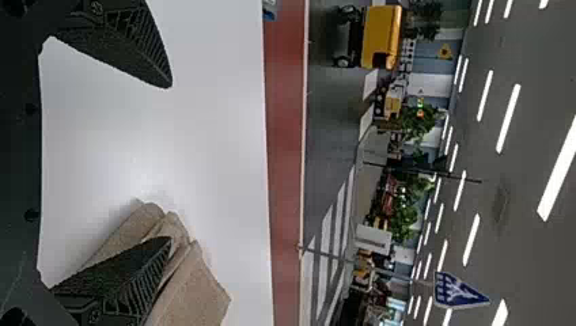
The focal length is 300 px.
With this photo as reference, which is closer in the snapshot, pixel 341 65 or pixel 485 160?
pixel 341 65

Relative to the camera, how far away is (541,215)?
3.500 metres

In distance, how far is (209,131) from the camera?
15.72 inches

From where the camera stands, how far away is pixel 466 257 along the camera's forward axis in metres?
6.489

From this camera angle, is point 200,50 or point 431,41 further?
point 431,41

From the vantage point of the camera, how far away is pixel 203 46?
1.172ft

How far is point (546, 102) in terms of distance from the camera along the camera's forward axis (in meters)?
3.972

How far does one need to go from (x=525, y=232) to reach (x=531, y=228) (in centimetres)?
18.3

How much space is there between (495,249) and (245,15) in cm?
605.4

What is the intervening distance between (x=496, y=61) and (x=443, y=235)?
214.41 inches

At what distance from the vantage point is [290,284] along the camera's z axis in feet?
12.028

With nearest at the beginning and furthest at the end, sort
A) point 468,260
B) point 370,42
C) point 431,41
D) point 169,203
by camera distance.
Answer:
point 169,203 → point 370,42 → point 468,260 → point 431,41

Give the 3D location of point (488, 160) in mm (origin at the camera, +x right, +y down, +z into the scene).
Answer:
(4269, -17, 6219)

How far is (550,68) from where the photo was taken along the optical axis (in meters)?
4.017

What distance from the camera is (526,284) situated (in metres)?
3.675

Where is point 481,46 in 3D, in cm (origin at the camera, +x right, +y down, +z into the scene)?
(587.9, -349.6, 885.1)

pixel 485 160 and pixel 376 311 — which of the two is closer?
pixel 485 160

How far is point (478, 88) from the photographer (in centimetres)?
831.1

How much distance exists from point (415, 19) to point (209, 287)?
50.206ft

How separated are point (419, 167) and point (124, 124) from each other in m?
6.821

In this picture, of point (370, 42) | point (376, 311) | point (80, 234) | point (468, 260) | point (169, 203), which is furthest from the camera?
point (376, 311)

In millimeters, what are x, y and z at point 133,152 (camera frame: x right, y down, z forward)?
(-158, -9, 299)

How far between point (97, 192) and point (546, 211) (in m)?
4.528
